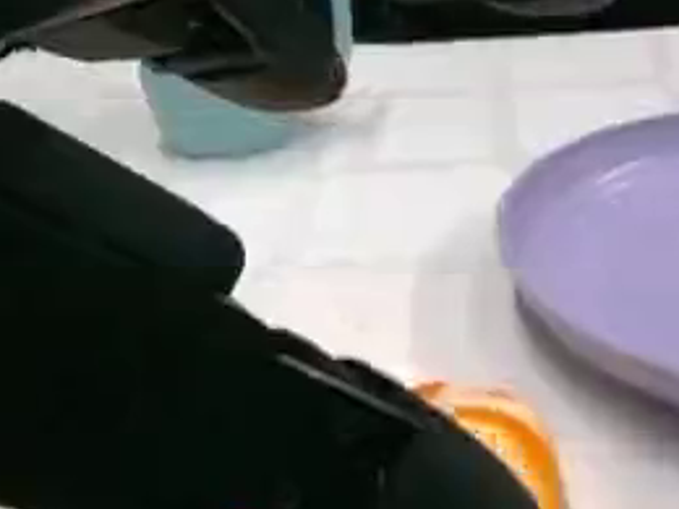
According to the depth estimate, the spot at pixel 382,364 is 13.0 inches from the camera.
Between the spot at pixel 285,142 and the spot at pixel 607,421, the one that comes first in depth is the spot at pixel 607,421.
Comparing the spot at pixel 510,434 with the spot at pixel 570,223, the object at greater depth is the spot at pixel 570,223.
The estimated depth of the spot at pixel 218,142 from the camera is 18.7 inches.
